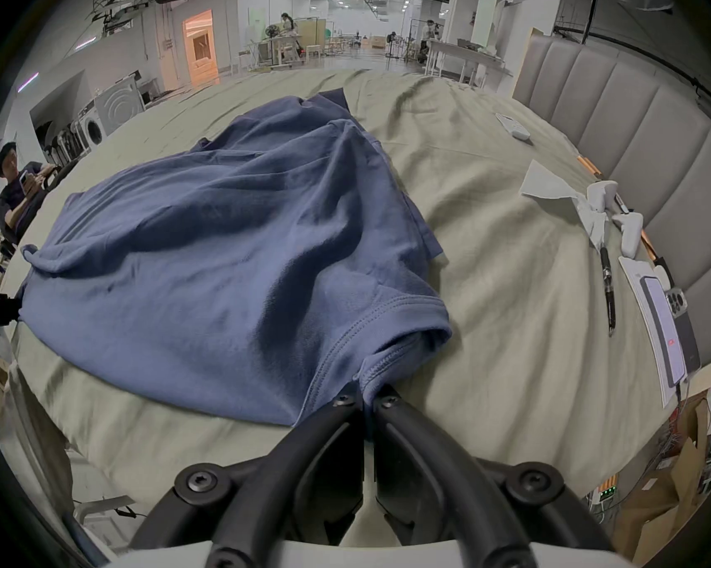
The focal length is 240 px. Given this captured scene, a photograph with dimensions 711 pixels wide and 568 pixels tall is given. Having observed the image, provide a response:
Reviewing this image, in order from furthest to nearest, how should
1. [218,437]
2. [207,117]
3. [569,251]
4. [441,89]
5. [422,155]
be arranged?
[441,89] → [207,117] → [422,155] → [569,251] → [218,437]

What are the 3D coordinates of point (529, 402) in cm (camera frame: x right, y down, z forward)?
(10.5, 7.3, 10.5)

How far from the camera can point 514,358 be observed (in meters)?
0.12

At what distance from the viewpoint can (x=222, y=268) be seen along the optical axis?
0.16 metres

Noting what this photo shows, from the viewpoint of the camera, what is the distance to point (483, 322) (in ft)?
0.44

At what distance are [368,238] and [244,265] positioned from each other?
0.09 m

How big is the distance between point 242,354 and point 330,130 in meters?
0.21

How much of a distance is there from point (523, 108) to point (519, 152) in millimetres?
553

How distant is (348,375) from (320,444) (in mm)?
47

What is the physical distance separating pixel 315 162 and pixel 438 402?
203 millimetres

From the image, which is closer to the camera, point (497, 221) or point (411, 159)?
point (497, 221)

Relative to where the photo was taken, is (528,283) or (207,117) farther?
(207,117)

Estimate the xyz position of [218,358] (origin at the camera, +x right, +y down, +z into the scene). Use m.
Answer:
(-0.083, 0.044, 0.123)

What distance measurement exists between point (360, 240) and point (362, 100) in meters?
0.37

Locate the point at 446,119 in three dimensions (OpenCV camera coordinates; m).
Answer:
(0.153, -0.288, 0.323)

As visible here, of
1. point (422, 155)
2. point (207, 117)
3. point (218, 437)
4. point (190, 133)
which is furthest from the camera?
point (207, 117)

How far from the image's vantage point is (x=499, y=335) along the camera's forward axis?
12.9cm

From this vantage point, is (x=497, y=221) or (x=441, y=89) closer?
(x=497, y=221)

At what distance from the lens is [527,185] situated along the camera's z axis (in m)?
0.23

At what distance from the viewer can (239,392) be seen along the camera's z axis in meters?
0.12

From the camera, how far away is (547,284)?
0.15 m

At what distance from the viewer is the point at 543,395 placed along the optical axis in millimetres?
106

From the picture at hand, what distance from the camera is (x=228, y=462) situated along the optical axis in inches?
3.94
